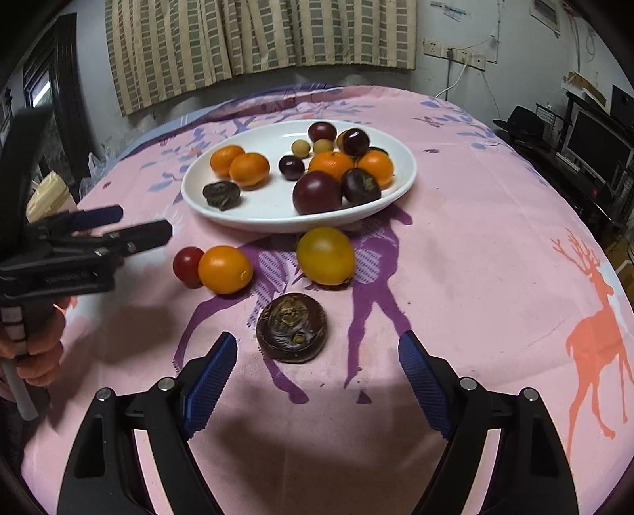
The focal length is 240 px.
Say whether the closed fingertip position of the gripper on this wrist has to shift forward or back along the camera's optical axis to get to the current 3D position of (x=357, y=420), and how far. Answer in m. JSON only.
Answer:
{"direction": "back", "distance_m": 0.019}

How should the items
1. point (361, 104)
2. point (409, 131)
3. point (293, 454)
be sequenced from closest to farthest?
point (293, 454) → point (409, 131) → point (361, 104)

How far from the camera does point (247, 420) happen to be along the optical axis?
0.111 meters

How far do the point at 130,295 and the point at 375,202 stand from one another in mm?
222

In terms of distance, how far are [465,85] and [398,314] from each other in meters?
1.271

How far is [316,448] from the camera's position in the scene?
10.1 centimetres

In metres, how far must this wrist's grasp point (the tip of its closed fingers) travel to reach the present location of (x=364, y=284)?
0.056

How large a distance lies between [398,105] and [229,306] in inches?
23.73

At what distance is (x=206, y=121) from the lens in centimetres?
45.0

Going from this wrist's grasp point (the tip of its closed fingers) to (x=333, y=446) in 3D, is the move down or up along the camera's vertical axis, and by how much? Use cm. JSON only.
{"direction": "down", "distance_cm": 5.4}

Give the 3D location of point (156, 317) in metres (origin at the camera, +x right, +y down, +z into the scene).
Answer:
(-0.125, 0.037, 0.156)

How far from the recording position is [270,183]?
24.9cm

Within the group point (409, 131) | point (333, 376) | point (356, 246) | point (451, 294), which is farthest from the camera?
point (409, 131)

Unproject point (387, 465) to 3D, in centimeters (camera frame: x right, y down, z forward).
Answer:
(3.5, 9.9, 9.1)

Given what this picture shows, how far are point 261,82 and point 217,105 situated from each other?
59.6cm

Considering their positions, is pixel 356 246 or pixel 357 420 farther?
pixel 356 246

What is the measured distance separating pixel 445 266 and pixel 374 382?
4.12 inches

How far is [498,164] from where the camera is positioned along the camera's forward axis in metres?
0.273

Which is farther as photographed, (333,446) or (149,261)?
(149,261)

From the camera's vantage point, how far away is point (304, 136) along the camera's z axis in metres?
0.319

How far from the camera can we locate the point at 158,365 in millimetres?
131

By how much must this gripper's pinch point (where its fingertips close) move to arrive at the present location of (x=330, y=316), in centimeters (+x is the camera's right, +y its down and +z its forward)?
(0.6, -0.7, 2.4)

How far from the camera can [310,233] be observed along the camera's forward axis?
158 mm

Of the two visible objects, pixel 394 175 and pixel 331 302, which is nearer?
pixel 331 302

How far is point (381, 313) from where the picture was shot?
0.152 m

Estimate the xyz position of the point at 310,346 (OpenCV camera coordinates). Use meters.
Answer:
(-0.004, 0.040, 0.124)

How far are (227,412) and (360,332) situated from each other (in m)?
0.093
